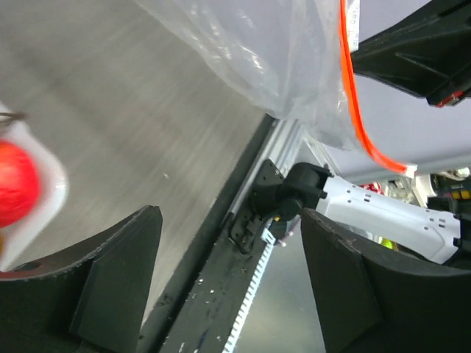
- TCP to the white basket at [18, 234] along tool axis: 26 mm
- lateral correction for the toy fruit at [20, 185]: left: 151 mm
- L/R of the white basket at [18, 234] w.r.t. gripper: left
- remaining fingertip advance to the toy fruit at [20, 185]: 47 mm
